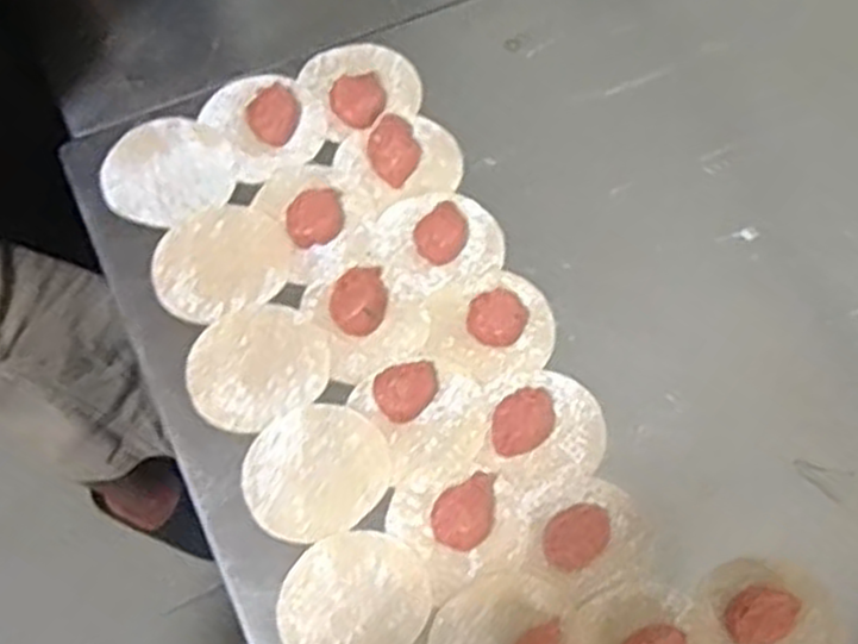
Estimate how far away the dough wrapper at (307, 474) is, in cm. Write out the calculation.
Edge pixels: (241, 472), (393, 472)
Physical size ≈ 9.0 cm
Size in pixels = 393 - 241 = 152 px
Focal length ≈ 920 px
Depth = focal length * physical size / size in pixels = 920 * 9.0 / 152 = 54.5 cm
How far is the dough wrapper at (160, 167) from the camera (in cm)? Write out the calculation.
Edge pixels: (99, 173), (237, 173)
Physical size ≈ 9.1 cm
Size in pixels = 237 - 99 = 138 px
Depth = focal length * physical size / size in pixels = 920 * 9.1 / 138 = 60.7 cm
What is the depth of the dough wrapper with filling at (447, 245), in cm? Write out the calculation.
Edge pixels: (376, 245), (505, 246)
Physical size ≈ 8.4 cm
Size in pixels = sqrt((505 - 376)^2 + (246 - 245)^2) = 129 px
Depth = focal length * physical size / size in pixels = 920 * 8.4 / 129 = 59.9 cm
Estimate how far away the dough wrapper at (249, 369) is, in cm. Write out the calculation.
Edge pixels: (185, 369), (330, 369)
Physical size ≈ 9.0 cm
Size in pixels = 330 - 185 = 145 px
Depth = focal length * physical size / size in pixels = 920 * 9.0 / 145 = 57.1 cm
